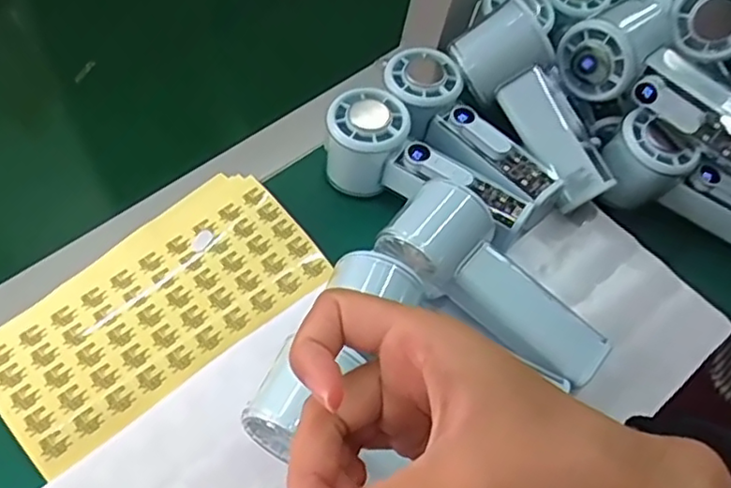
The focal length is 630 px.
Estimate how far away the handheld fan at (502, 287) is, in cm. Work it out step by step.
Edge pixels: (403, 207), (605, 357)
Actual size ≈ 16.3 cm
Apparent size = sqrt((605 - 403)^2 + (357 - 207)^2) = 252 px
Depth = focal length * actual size / apparent size = 630 * 16.3 / 252 = 40.8 cm
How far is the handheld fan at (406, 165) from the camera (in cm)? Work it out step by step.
Edge pixels: (331, 103), (513, 241)
Actual size ≈ 16.1 cm
Apparent size = sqrt((513 - 331)^2 + (241 - 103)^2) = 228 px
Depth = focal length * actual size / apparent size = 630 * 16.1 / 228 = 44.5 cm
